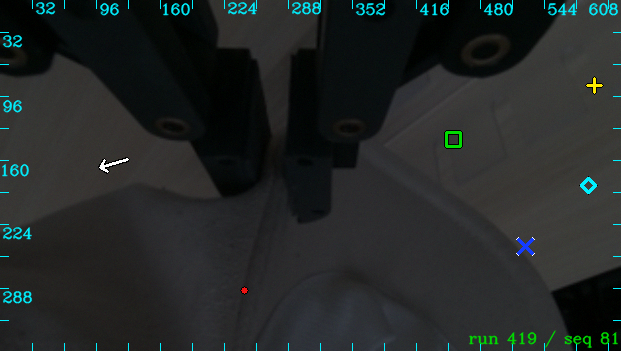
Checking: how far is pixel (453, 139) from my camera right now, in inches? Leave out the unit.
9.3

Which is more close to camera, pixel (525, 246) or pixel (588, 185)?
pixel (588, 185)

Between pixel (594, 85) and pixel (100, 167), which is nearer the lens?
pixel (594, 85)

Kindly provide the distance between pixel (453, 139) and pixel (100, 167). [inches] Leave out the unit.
10.1

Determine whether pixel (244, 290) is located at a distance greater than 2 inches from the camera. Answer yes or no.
Yes

